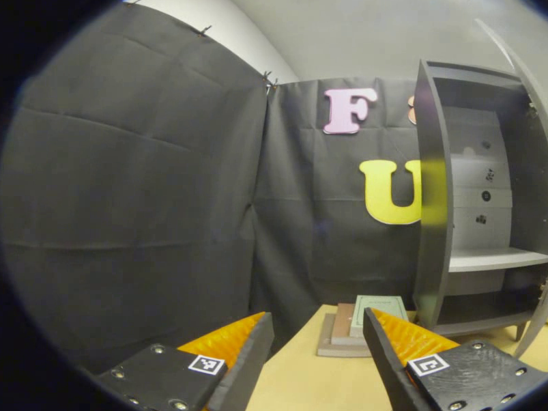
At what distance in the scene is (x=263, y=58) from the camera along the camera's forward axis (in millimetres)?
2142

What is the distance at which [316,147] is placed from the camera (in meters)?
1.154

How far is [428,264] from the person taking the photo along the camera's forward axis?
21.84 inches

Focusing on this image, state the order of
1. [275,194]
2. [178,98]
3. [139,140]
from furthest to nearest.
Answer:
[275,194] → [178,98] → [139,140]

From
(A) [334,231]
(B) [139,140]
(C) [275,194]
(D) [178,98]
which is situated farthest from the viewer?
(C) [275,194]

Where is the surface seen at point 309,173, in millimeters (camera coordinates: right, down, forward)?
(186, -192, 1139)

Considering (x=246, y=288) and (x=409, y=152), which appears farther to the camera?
(x=246, y=288)

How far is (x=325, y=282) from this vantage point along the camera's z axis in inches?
40.61

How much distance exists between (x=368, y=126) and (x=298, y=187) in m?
0.559

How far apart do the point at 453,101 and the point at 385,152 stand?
1.574ft

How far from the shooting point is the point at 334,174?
1.082m

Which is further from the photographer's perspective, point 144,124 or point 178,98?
point 178,98

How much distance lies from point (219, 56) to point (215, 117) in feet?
1.589

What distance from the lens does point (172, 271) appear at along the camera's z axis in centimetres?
78.0

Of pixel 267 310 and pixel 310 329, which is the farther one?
pixel 267 310

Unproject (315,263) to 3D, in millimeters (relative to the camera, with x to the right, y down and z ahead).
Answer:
(204, 336, 1063)

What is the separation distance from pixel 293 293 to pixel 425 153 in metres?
1.017

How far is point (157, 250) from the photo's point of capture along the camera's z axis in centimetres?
74.2

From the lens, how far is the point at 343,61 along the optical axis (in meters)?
2.443

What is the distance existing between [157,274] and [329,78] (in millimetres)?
1600

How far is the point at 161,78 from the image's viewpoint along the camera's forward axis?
2.345 feet

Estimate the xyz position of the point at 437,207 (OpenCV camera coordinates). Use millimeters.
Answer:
(457, 9, 488)

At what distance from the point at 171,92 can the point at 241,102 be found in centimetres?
50.1
